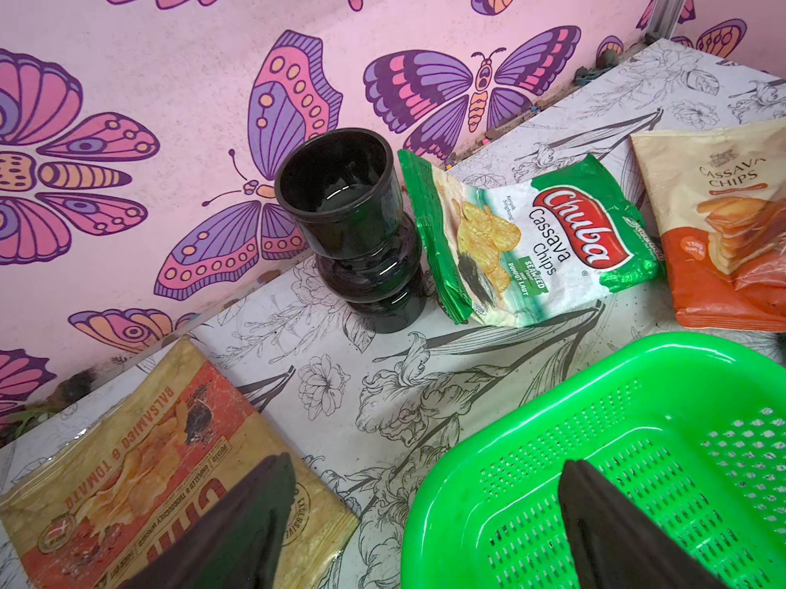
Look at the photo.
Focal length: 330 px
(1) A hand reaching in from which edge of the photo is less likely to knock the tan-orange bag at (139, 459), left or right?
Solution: right
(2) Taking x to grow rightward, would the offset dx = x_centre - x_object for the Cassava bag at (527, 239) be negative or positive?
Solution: negative
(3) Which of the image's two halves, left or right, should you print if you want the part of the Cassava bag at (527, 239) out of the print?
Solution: left
